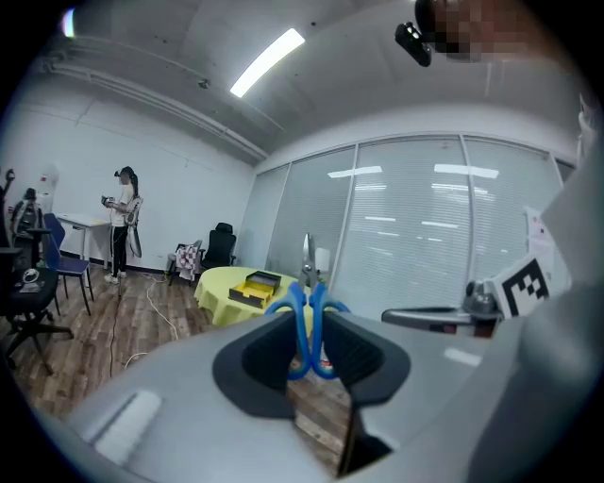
what is distance of the spot at [232, 217] to the camera
(a) 4 ft
(b) 9 ft
=> b
Work out how far the spot at [260, 182] is from the camera's viewpoint.
(a) 6 ft
(b) 9 ft
=> b
dist the spot at [320, 134] to the spot at [216, 258]?
(a) 15 ft
(b) 9 ft
(c) 23 ft
=> b
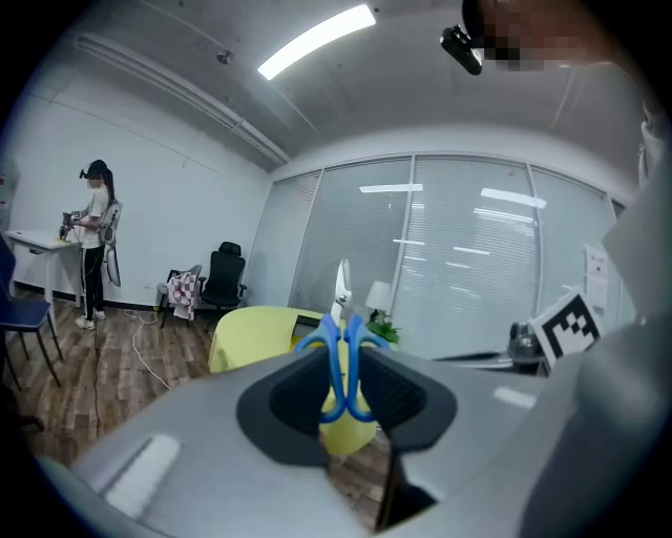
what is distance of the spot at [192, 297] to the camera
(a) 5 ft
(b) 47 ft
(c) 22 ft
(d) 10 ft
=> a
Work out how far the spot at [254, 168] is from the camera's viewpoint.
(a) 15 ft
(b) 7 ft
=> b
dist the spot at [192, 297] to the spot at [454, 330]?
(a) 6 ft
(b) 3 ft
(c) 4 ft
(d) 8 ft
=> d
